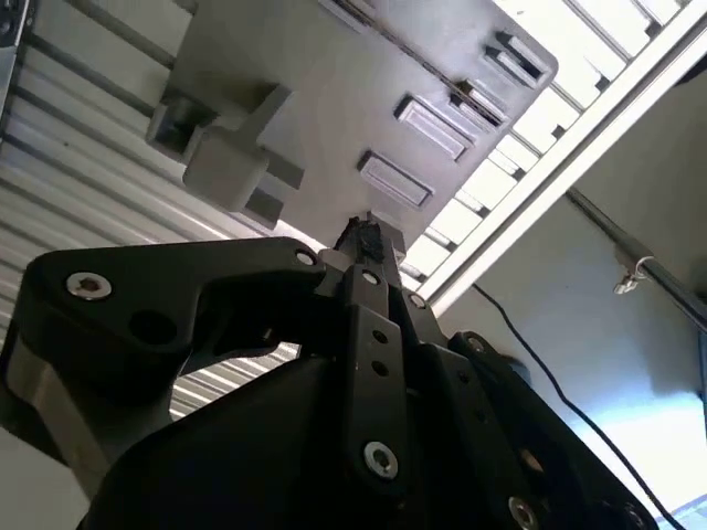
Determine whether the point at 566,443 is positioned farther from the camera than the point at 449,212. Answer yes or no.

No.

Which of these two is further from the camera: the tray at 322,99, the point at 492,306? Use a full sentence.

Between the tray at 322,99 and the point at 492,306, the object deeper in the scene is the point at 492,306.

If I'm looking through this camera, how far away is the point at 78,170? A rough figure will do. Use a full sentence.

The point at 78,170 sits 34 cm from the camera.

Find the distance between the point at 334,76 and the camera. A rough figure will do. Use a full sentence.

Measured from the camera, the point at 334,76 is 29 cm away.

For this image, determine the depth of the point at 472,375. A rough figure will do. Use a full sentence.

The distance from the camera to the point at 472,375 comes out to 9 cm.

